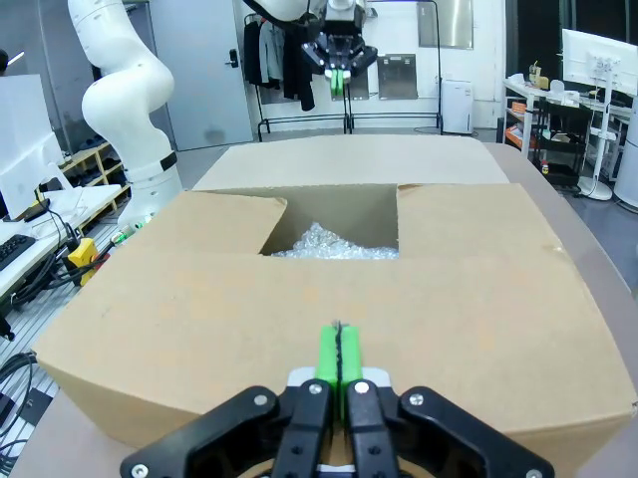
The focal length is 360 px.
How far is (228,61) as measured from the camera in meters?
3.43

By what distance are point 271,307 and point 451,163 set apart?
261 millimetres

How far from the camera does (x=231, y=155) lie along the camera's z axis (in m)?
0.44

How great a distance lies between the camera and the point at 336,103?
3.85m

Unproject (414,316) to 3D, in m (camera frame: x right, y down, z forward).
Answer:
(0.049, 0.036, 0.179)

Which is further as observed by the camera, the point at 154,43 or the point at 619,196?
the point at 154,43

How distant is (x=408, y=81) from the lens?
3.55 m

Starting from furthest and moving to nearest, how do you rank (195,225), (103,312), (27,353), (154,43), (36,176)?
1. (154,43)
2. (36,176)
3. (27,353)
4. (195,225)
5. (103,312)

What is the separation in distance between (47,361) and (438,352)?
0.23 m

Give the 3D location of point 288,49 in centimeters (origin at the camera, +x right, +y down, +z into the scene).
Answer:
(-33.2, -213.0, 339.5)

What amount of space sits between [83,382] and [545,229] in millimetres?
330

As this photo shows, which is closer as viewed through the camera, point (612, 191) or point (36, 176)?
point (36, 176)

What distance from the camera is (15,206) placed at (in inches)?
24.69

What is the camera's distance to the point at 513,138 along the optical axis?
2645 mm

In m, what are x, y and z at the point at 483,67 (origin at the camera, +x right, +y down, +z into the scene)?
(1.846, -2.028, 3.333)

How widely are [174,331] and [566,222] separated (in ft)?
1.64

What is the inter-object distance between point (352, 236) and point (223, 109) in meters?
3.90

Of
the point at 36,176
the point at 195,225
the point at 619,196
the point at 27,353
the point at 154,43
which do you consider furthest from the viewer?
the point at 154,43

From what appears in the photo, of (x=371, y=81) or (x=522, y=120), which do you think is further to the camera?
(x=371, y=81)

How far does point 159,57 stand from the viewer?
3399mm

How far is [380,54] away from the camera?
340.2 centimetres

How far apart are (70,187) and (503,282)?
1188mm

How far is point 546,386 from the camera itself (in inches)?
5.14
